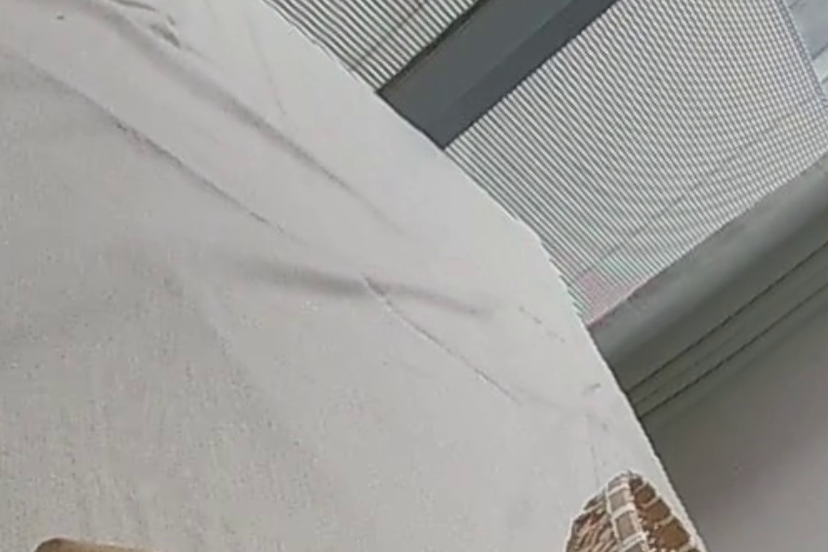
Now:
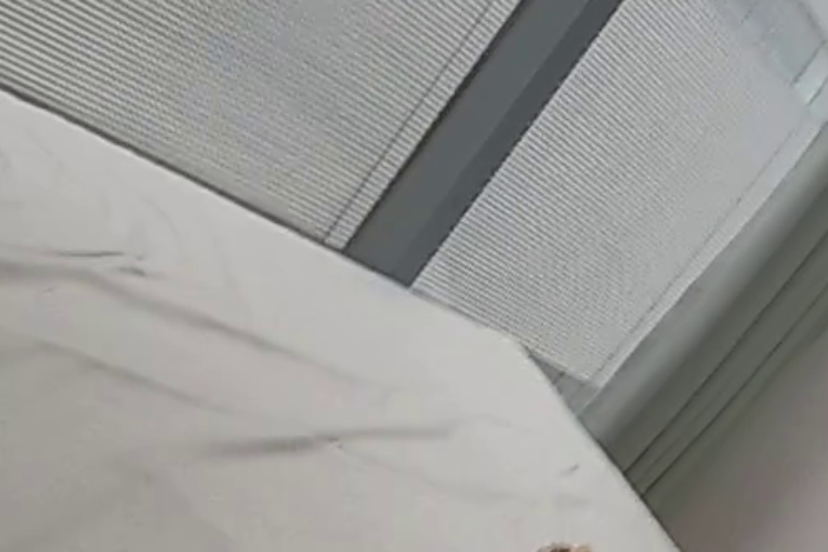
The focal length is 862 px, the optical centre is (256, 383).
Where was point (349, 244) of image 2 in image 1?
[385, 90]
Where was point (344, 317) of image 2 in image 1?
[385, 157]
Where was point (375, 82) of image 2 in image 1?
out of view
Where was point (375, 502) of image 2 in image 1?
[424, 382]
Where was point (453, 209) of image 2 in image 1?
[513, 75]
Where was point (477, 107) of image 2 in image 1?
out of view
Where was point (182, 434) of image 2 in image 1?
[210, 241]
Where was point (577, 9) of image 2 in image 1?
out of view
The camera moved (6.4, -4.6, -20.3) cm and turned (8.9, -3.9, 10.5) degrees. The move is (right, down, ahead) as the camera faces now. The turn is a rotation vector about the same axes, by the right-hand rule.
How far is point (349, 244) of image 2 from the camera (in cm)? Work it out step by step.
In image 1: (385, 90)
Lens distortion: too large to triangulate
Estimated depth ≈ 171.6 cm
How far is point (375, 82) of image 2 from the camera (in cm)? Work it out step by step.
In image 1: out of view, so can't triangulate
Estimated depth ≈ 153.5 cm
